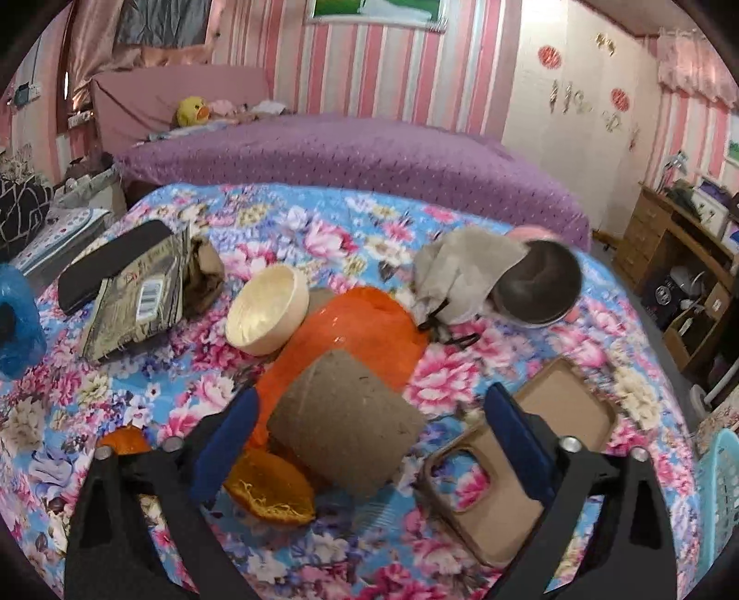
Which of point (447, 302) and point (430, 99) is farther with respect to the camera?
point (430, 99)

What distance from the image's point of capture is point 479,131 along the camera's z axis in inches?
87.28

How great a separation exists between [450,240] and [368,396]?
14.7 centimetres

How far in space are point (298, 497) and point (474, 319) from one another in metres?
0.172

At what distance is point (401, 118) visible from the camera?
2278mm

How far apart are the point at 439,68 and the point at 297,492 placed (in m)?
2.934

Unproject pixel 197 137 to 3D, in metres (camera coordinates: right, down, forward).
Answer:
(-0.801, -0.770, 0.977)

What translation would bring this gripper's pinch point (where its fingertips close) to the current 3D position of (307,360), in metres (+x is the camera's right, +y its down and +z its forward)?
(-0.034, -0.006, 0.017)

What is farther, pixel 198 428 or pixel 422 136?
pixel 422 136

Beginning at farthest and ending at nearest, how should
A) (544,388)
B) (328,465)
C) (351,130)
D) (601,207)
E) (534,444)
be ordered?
(601,207) > (351,130) > (544,388) > (328,465) > (534,444)

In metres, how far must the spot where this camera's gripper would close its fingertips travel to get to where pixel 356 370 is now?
0.015

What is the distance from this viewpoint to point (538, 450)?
0.062 metres

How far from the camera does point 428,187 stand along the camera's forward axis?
0.806 m

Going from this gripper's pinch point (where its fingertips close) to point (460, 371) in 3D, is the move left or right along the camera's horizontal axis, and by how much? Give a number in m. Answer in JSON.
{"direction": "right", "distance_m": 0.056}

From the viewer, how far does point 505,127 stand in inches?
65.44

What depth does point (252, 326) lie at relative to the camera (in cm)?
16.1

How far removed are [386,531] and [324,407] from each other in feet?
0.218

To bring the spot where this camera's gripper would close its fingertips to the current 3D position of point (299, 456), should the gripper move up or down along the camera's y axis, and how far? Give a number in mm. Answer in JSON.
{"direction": "down", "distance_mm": 28}

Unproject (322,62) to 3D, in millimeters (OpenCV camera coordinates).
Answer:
(-456, -2304, 1969)

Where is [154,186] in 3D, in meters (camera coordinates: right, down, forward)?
(-0.932, -0.505, 0.893)

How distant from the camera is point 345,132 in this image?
1077 millimetres

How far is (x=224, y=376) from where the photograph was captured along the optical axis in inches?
5.96

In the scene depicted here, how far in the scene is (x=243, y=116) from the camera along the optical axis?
1.598 m

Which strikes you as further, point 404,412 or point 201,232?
point 201,232

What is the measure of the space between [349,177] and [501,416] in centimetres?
86.1

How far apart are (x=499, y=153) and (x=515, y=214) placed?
66.5 centimetres

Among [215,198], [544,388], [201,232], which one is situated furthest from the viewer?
[215,198]
